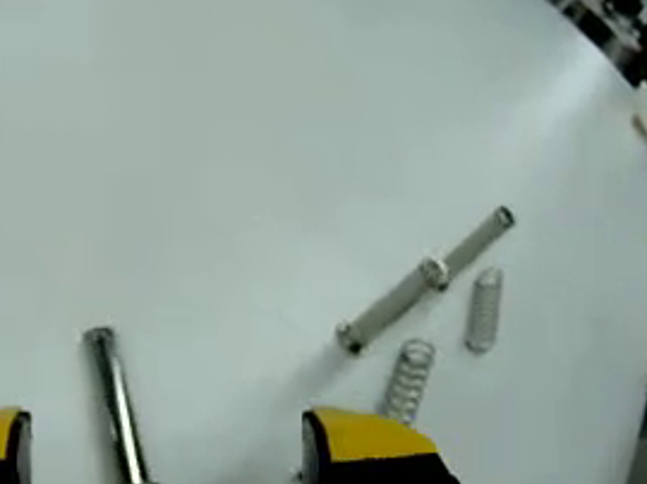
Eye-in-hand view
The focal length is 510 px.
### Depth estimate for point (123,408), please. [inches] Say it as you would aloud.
six inches

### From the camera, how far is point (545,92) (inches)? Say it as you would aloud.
twenty-six inches

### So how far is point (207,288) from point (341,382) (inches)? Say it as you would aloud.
three inches

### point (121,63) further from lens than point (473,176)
no

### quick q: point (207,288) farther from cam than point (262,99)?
no

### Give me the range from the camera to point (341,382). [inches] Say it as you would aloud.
eight inches

